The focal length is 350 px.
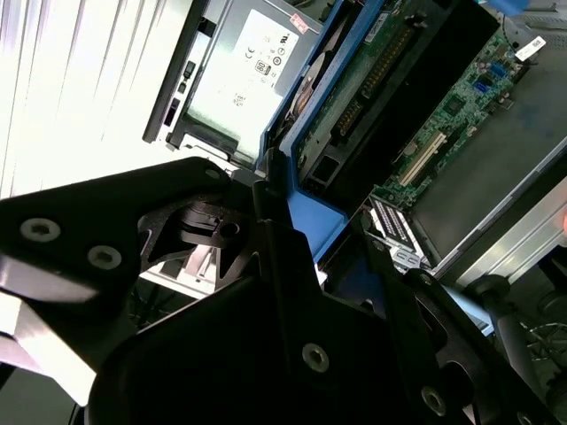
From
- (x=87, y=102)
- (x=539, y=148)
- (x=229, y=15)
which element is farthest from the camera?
(x=87, y=102)

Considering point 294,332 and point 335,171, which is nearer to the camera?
point 294,332

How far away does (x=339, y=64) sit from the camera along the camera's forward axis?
0.142 metres

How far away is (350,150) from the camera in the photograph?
126mm

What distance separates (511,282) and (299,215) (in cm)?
64.6

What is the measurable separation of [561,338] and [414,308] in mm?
2215

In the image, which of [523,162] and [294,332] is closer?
[294,332]

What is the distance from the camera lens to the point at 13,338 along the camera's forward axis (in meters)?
0.076

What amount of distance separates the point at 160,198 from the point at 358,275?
68mm

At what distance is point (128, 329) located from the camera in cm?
6.9

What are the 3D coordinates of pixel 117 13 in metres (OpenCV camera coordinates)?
(-0.196, -0.234, 0.412)

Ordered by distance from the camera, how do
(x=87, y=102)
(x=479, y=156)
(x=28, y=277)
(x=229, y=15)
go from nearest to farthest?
(x=28, y=277), (x=229, y=15), (x=479, y=156), (x=87, y=102)

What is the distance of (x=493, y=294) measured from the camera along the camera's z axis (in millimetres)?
615

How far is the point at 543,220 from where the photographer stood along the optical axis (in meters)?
0.555

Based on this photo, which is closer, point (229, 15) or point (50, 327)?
point (50, 327)

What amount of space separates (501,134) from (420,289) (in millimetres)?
387

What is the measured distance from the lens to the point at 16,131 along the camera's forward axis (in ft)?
1.598

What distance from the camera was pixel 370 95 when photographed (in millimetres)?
120

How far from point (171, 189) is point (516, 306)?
204.1 centimetres

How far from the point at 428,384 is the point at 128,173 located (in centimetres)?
8.7

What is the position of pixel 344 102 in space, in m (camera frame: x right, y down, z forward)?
(0.023, -0.040, 0.130)

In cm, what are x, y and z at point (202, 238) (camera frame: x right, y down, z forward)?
(-2.4, 0.9, 10.7)

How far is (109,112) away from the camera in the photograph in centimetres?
47.2
